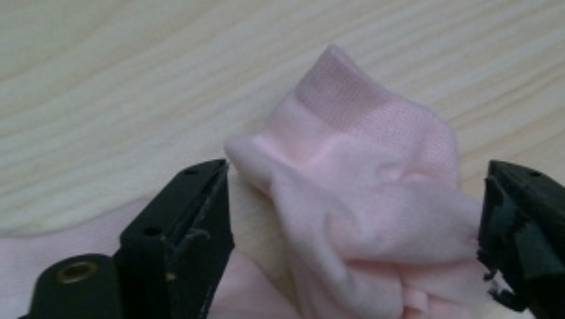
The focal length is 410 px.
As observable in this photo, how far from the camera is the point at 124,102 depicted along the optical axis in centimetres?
15.3

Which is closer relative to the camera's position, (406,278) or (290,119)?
(406,278)

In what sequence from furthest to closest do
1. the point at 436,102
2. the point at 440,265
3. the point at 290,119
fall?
1. the point at 436,102
2. the point at 290,119
3. the point at 440,265

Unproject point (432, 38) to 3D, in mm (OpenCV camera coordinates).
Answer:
(62, -50, 162)

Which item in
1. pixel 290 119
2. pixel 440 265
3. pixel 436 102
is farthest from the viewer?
pixel 436 102

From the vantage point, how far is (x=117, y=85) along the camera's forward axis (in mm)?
155

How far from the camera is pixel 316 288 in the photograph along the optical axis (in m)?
0.105

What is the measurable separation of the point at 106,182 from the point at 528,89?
6.37 inches

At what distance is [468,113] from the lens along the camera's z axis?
150mm

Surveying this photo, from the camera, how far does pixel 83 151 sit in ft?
0.481

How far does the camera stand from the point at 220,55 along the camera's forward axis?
0.160 m

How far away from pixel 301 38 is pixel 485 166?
0.086m

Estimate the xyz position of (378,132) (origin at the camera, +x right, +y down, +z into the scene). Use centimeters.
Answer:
(3.1, -0.9, 13.0)

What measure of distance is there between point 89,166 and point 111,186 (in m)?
0.011

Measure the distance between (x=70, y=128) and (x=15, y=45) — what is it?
4.2cm

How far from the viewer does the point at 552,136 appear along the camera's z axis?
0.146 meters

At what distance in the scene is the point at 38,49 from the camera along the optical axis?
0.161 meters

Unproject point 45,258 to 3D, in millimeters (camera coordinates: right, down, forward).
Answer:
(-70, 30, 127)

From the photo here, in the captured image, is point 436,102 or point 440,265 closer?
point 440,265

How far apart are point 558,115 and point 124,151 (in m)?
0.163

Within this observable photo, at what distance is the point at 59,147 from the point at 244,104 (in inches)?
2.57

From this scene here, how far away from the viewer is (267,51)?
16.0 centimetres

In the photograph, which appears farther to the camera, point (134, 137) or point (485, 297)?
point (134, 137)
